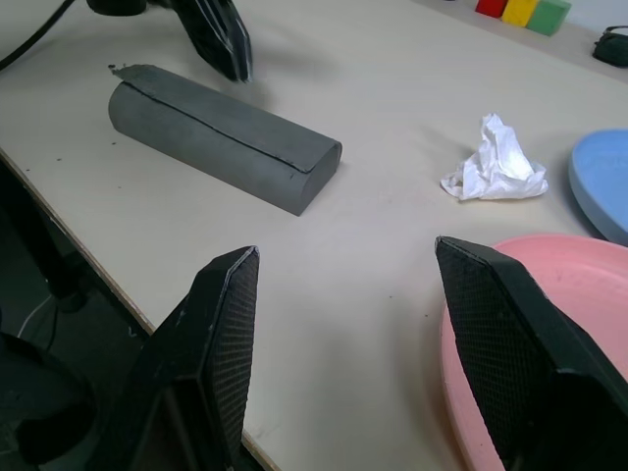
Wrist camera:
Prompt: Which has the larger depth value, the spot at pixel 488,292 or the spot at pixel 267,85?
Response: the spot at pixel 267,85

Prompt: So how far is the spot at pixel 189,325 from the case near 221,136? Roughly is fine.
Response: 19 cm

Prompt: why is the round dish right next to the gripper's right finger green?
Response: it isn't green, that dish is pink.

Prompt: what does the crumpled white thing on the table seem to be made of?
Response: it looks like thin paper, probably a tissue or paper towel.

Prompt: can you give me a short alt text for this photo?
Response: a robot gripper's view of a pale table with a long grey case, a crumpled tissue, colored blocks, and pink and blue dishes.

